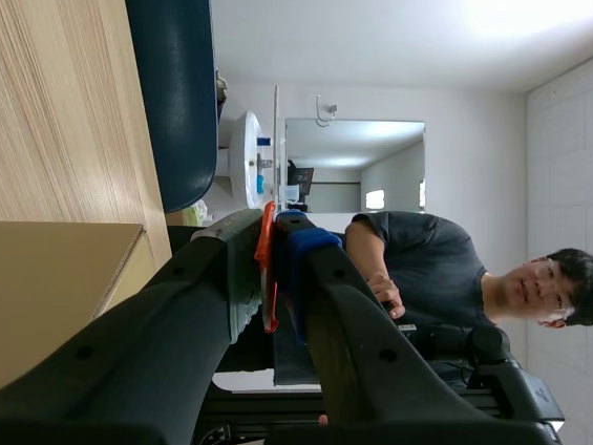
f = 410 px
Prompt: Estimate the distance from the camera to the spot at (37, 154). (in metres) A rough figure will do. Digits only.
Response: 0.3

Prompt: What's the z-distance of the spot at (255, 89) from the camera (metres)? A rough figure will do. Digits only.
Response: 2.9

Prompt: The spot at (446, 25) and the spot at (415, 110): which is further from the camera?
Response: spot at (415, 110)

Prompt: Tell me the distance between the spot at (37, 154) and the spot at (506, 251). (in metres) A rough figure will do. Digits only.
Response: 3.1

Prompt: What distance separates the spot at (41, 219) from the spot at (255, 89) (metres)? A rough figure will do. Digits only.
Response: 2.8

